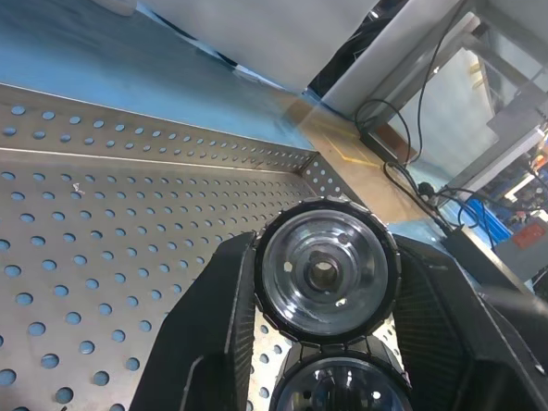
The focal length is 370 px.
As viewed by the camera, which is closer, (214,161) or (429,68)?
(214,161)

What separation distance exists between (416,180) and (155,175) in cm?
91.8

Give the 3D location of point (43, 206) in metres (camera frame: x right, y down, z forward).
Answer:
(-0.118, 0.001, 0.186)

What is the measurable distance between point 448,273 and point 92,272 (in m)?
0.162

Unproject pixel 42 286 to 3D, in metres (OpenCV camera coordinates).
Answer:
(-0.100, 0.035, 0.157)

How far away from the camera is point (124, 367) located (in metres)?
0.154

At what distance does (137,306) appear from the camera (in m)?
0.180

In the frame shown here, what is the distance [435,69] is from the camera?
1026mm

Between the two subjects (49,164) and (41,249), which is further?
(49,164)

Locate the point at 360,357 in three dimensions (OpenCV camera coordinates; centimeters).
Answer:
(2.1, 3.7, 8.7)

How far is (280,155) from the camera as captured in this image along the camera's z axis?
40.2 cm

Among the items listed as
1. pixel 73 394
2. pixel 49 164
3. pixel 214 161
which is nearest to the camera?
pixel 73 394

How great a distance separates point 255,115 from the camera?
1.689ft

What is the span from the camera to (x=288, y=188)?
415mm

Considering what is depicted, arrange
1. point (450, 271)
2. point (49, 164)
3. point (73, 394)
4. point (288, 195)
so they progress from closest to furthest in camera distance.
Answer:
point (450, 271) < point (73, 394) < point (49, 164) < point (288, 195)

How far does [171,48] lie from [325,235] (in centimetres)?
46.0

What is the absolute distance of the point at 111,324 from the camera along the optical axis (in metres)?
0.165

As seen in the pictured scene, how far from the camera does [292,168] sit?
1.472 ft

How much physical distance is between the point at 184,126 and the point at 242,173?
0.102 m

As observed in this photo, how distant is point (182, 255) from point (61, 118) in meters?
0.104

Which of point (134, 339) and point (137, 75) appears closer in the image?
point (134, 339)

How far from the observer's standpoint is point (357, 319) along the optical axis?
90mm
